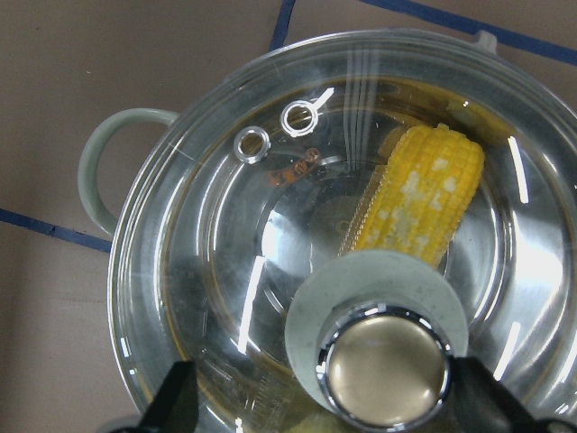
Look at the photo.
Between the lid knob @ <385, 365> and point <23, 321>, the nearer to the camera turns out to be the lid knob @ <385, 365>.
The distance of point <496, 198> from the lid knob @ <385, 365> is about sixteen centimetres.
Point <407, 220> and point <316, 46> differ in depth, and the closer of them is point <316, 46>.
The z-distance from the camera to point <355, 204> is twenty-nine centimetres.
The 3D distance between point <355, 204> and point <394, 88> comes to eleven centimetres.
Along the camera's viewing axis, point <458, 216> is twenty-three centimetres out.
Point <496, 198> and point <394, 88> differ in depth, and the closer of them is point <394, 88>.
